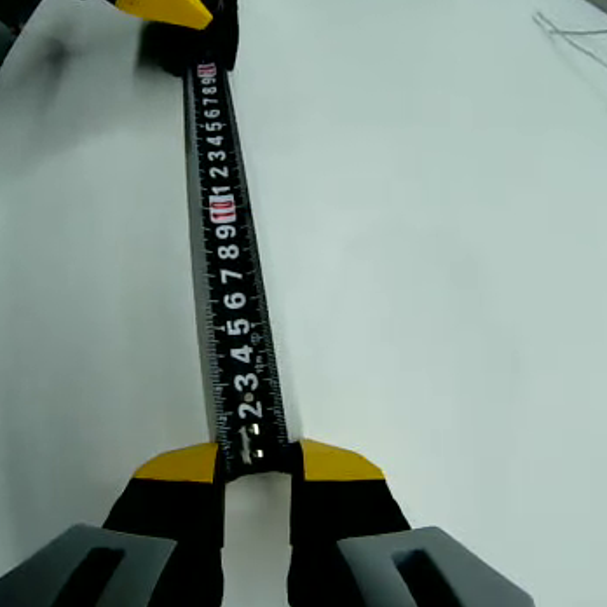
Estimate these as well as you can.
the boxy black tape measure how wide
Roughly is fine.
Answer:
2 centimetres
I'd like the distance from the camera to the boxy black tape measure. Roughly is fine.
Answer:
12 centimetres
